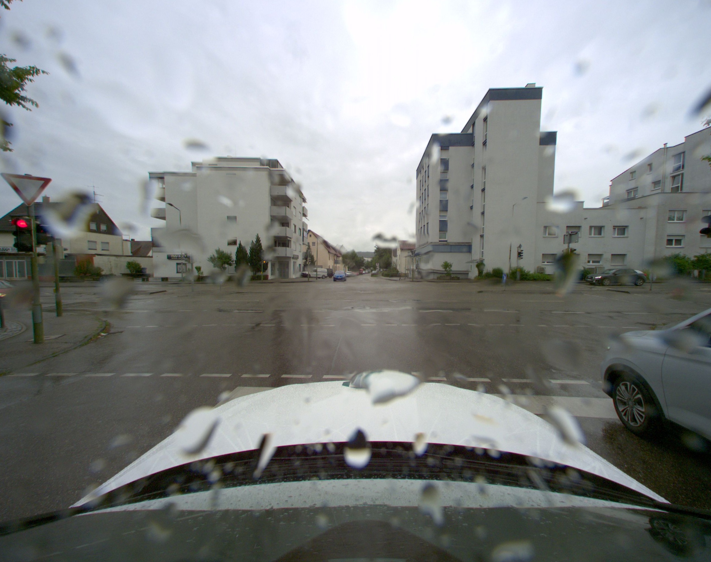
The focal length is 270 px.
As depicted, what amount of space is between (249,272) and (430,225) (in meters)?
25.7

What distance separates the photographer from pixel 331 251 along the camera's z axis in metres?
69.4

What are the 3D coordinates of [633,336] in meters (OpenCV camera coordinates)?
(2.78, 0.57, 2.71)

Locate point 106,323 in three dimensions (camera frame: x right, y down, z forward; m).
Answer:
(-9.23, 1.58, 9.67)

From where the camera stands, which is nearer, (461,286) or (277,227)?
(461,286)

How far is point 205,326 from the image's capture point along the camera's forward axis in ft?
29.9

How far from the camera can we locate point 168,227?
37550 millimetres

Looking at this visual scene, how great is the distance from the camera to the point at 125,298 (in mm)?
18405

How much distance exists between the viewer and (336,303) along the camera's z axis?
48.2 ft

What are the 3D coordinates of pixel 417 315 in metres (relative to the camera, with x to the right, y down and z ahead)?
(2.31, 1.45, 10.83)

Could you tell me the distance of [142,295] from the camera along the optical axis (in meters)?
19.9

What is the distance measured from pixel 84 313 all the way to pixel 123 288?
15933mm

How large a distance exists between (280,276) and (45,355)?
34.8 meters

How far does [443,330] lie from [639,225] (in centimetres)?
3857

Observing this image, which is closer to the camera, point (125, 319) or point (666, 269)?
point (125, 319)

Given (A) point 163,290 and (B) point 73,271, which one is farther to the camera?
(B) point 73,271

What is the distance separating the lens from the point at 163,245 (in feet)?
133

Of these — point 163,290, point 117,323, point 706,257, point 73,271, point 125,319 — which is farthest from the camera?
point 73,271

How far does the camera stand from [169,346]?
659cm

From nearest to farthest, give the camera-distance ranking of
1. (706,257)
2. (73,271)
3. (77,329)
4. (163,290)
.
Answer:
(77,329) < (163,290) < (706,257) < (73,271)

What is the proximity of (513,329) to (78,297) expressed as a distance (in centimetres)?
2692

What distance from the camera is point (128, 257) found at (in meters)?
40.3

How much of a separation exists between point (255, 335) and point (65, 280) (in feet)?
127
